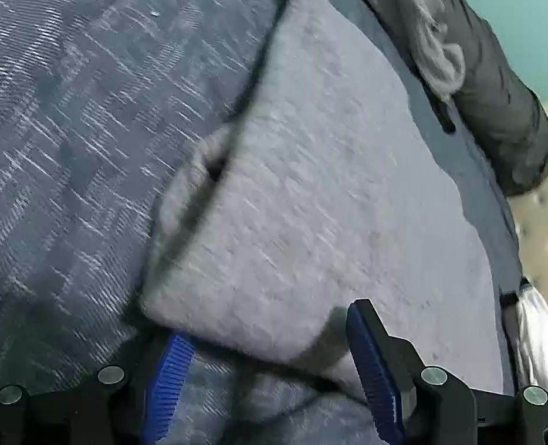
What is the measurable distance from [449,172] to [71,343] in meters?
0.601

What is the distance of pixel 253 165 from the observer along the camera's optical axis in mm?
121

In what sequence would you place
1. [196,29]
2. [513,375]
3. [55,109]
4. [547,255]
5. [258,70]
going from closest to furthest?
[55,109]
[196,29]
[258,70]
[513,375]
[547,255]

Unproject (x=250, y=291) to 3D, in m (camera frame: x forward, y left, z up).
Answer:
(0.104, 0.007, -0.020)

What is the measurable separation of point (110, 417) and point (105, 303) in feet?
0.119

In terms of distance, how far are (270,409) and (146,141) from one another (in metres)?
0.107

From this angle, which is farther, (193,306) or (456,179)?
(456,179)

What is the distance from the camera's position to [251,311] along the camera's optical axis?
0.341ft

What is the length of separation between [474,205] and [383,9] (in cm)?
44.2

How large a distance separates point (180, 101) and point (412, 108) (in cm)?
42.7

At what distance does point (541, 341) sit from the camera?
1.811 feet

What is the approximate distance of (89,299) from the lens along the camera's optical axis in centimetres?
8.5

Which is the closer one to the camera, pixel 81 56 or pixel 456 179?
pixel 81 56

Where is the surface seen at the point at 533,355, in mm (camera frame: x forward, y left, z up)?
(531, -503, -266)

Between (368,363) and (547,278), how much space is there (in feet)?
3.638

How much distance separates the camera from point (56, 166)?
0.087 m

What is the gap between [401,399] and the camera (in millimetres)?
69

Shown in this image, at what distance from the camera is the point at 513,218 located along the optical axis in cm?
100.5

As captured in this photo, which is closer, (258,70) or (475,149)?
(258,70)

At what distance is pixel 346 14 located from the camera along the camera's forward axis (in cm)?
36.4

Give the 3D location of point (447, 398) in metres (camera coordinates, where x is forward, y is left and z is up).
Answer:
(0.065, -0.038, -0.039)

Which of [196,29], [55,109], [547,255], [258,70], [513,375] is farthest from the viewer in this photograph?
[547,255]

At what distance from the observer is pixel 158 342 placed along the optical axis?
0.292ft
